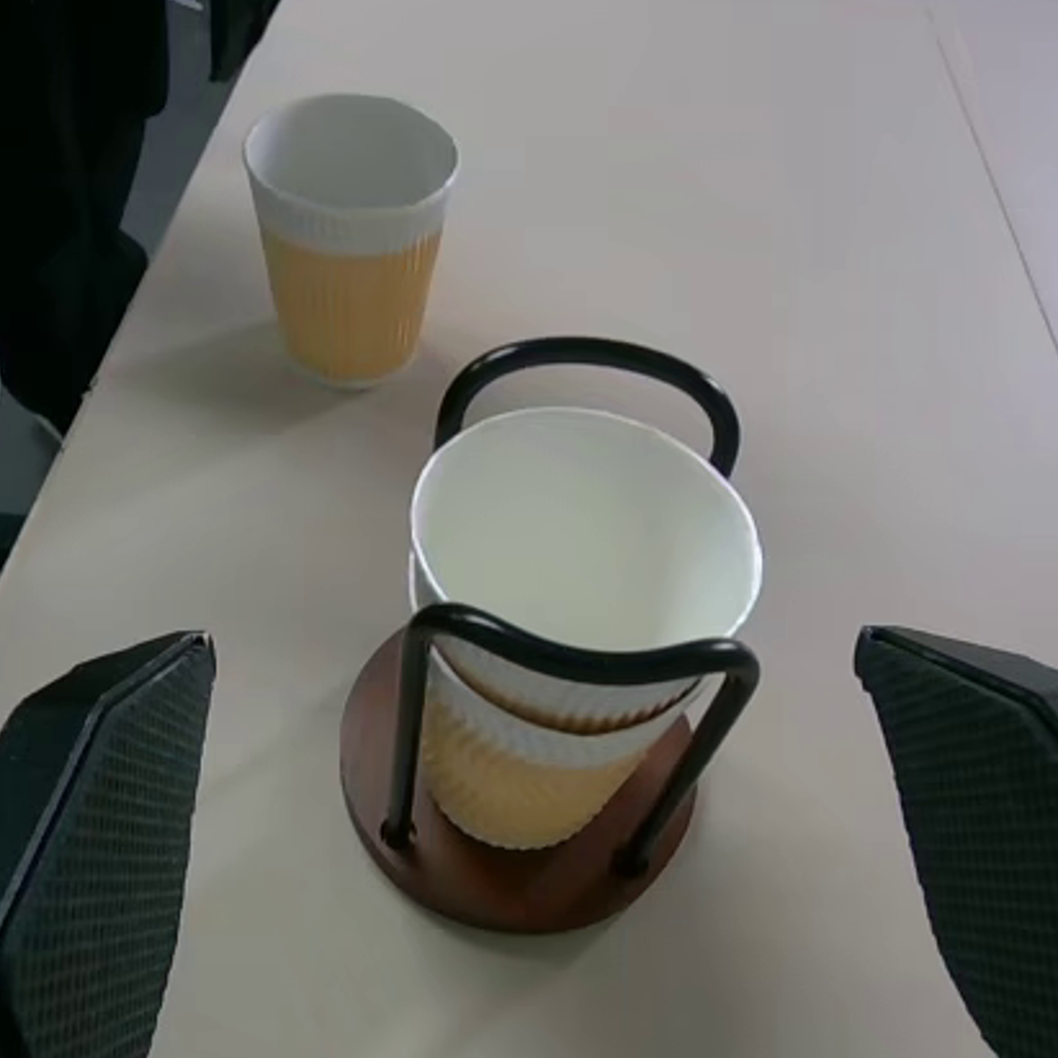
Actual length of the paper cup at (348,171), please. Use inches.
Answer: 4in.
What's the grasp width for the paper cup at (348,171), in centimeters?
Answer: 6cm.
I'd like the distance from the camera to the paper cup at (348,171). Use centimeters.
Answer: 37cm.
